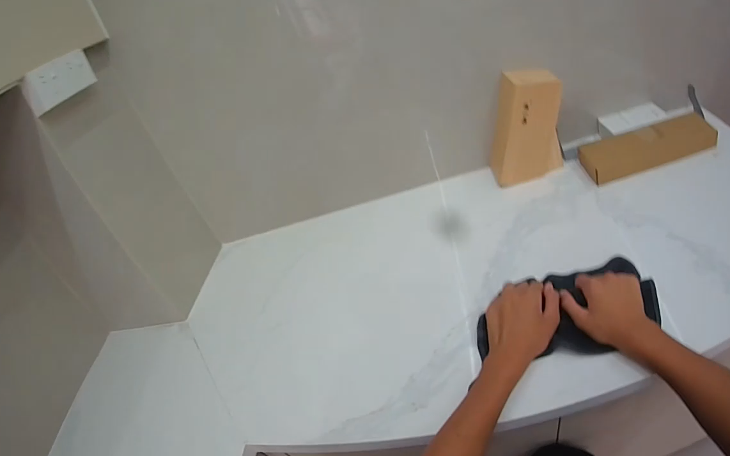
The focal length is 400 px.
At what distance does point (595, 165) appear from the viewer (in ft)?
2.219

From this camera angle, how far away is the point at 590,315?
1.480ft

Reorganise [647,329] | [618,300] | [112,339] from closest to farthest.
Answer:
[647,329] → [618,300] → [112,339]

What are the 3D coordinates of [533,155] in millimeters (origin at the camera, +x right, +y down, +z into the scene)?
(346, -144, 743)

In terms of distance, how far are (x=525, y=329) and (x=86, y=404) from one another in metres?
0.915

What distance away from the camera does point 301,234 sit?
0.984 m

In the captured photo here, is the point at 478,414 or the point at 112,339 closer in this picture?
the point at 478,414

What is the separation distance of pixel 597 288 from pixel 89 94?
0.983m

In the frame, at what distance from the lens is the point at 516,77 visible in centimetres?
67.5

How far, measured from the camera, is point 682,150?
1.935 feet

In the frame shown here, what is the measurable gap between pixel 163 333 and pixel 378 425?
1.968 feet

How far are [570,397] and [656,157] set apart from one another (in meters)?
0.513

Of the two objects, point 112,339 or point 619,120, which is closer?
point 619,120

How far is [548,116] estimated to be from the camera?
697 mm

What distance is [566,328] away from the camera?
477 millimetres

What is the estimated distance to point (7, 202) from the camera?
2.170ft

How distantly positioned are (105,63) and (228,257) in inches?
23.65

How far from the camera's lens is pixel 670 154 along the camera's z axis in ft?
1.964

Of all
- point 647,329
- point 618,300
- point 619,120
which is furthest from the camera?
point 619,120

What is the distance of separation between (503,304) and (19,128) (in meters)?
0.946

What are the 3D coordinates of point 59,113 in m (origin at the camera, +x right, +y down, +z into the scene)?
(-0.606, -0.222, 0.586)

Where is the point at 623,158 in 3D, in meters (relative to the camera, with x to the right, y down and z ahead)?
(0.520, -0.131, 0.654)
